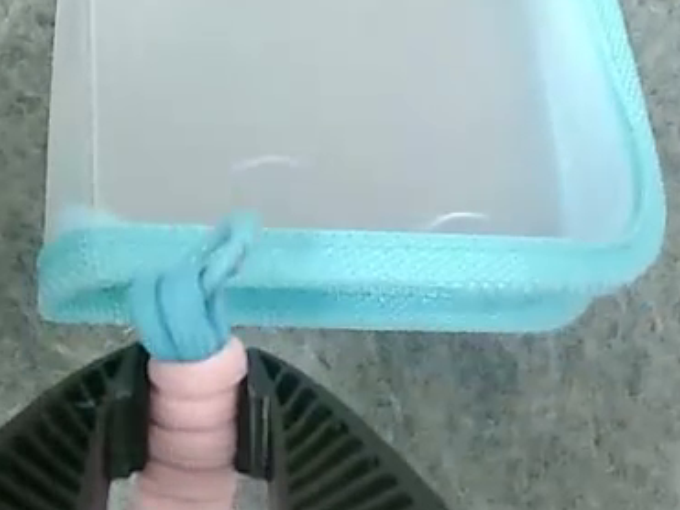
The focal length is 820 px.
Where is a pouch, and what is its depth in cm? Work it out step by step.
Pixel: (323, 24)
Endpoints: (54, 66), (635, 66)
Size in pixels = 635 - 54 = 581 px
Actual size ~ 15.8 cm
Distance from the camera = focal length * actual size / size in pixels = 820 * 15.8 / 581 = 22.3 cm
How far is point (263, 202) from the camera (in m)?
0.233
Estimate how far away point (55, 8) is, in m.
0.226
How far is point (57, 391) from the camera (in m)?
0.114
